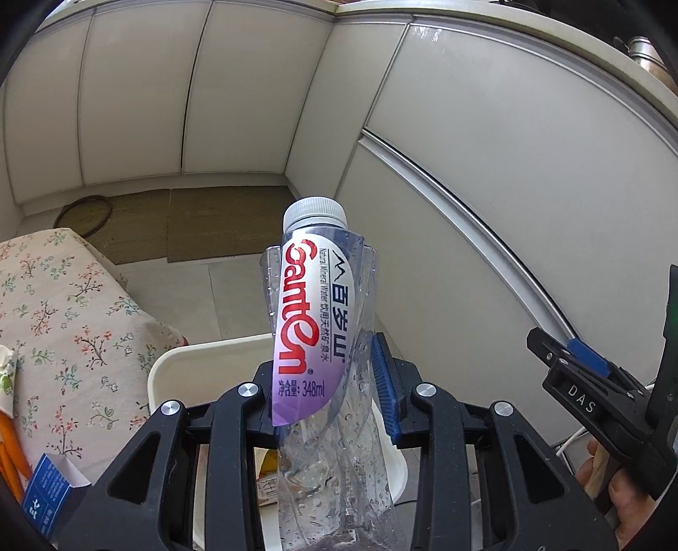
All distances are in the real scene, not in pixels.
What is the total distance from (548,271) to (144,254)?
0.882 metres

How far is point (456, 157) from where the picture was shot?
0.363 meters

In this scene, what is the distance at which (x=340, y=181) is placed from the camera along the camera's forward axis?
0.650m

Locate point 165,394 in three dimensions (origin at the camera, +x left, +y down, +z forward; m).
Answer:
(0.175, 0.119, 0.202)

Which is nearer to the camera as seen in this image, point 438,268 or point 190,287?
point 438,268

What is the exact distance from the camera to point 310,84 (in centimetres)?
71.6

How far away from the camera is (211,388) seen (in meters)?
0.267

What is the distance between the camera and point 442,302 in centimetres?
42.9

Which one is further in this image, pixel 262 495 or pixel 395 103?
pixel 395 103

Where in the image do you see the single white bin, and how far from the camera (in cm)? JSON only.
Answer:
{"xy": [204, 360], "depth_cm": 24.4}

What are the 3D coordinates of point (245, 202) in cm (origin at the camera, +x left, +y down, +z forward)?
(33.8, -26.9, 87.8)

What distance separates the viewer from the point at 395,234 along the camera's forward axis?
1.676 feet

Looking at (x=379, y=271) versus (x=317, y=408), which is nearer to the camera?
(x=317, y=408)

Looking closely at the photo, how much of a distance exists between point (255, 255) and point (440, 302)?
1.714 feet

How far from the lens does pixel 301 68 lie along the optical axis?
65.5cm

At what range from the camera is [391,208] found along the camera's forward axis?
50.7 centimetres

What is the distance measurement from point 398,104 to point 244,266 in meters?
0.558

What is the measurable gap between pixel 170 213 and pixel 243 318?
0.477 m

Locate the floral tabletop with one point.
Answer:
[64,304]
